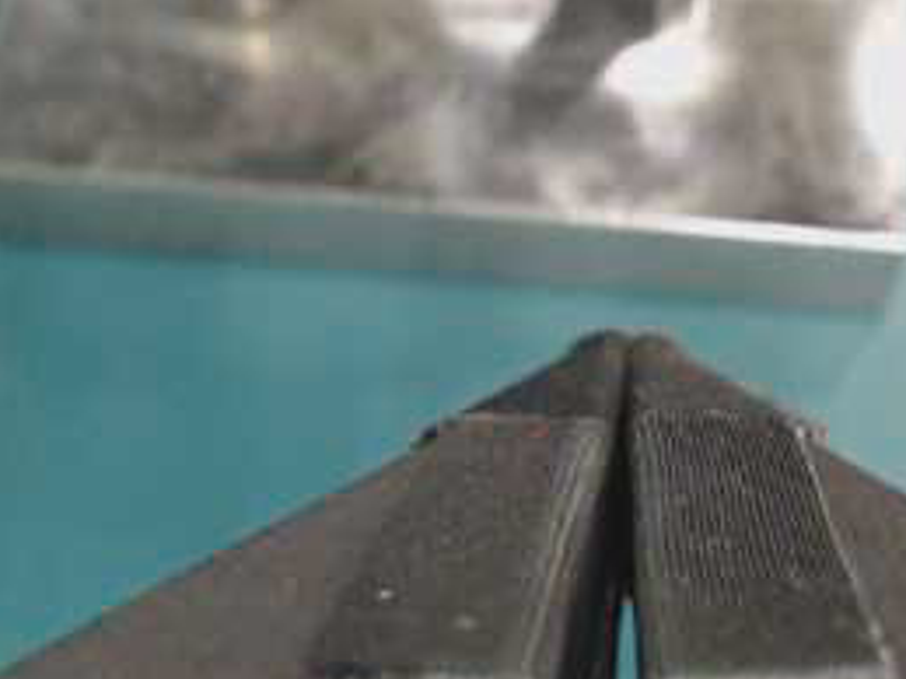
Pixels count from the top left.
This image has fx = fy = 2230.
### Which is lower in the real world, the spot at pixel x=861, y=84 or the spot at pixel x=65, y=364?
the spot at pixel x=65, y=364

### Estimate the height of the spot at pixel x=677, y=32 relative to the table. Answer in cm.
approximately 2.3 centimetres

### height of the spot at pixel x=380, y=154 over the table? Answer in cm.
approximately 2.3 centimetres

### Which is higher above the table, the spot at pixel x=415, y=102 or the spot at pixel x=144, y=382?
the spot at pixel x=415, y=102

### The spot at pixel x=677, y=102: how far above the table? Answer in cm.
approximately 2.3 centimetres

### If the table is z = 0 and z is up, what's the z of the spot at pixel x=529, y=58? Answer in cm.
approximately 2.3 centimetres

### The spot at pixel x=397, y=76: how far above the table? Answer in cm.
approximately 2.3 centimetres

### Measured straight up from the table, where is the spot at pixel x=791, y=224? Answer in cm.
approximately 2.3 centimetres

